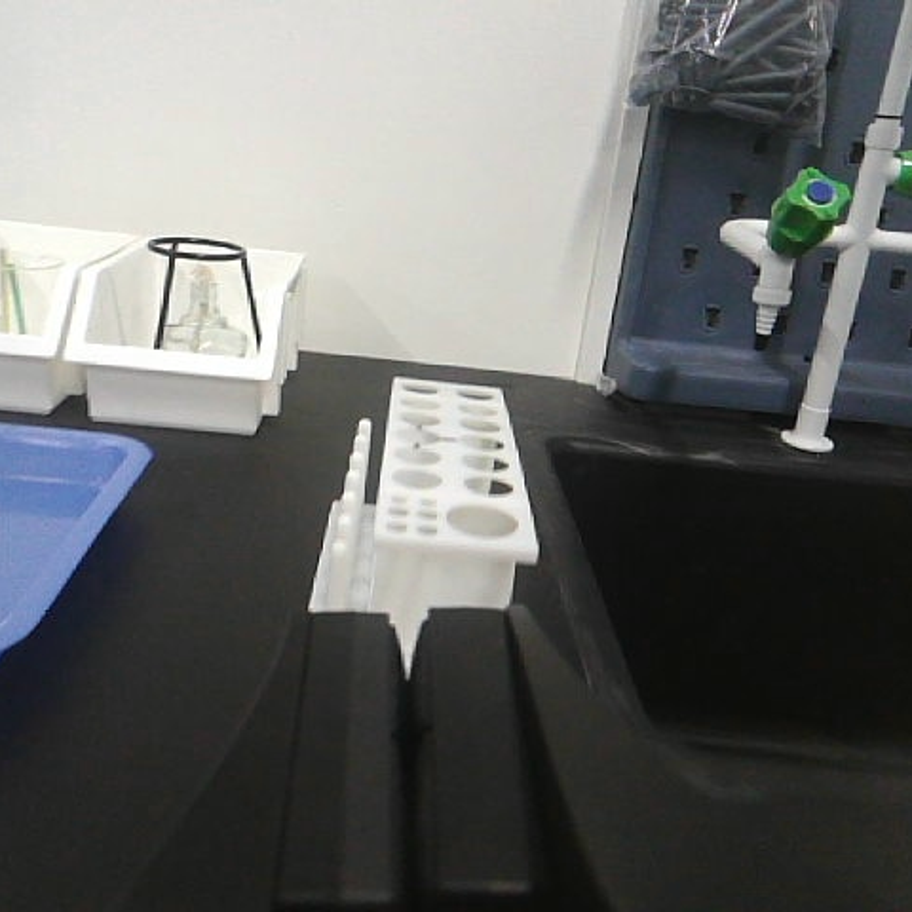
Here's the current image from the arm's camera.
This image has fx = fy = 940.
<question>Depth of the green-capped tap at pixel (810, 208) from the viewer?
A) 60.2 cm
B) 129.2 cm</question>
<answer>A</answer>
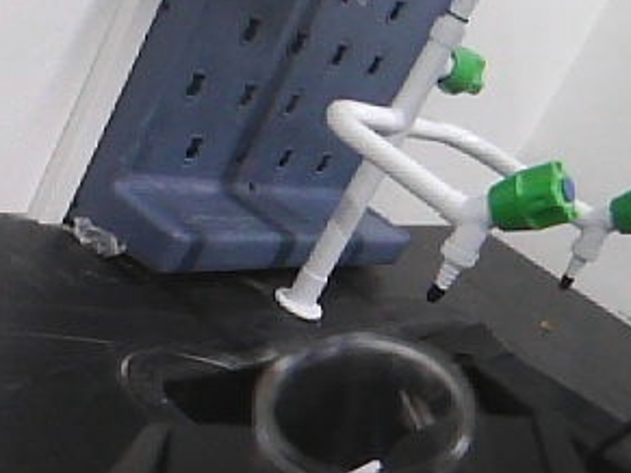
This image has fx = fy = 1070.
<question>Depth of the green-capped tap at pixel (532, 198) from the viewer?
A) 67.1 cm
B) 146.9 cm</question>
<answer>A</answer>
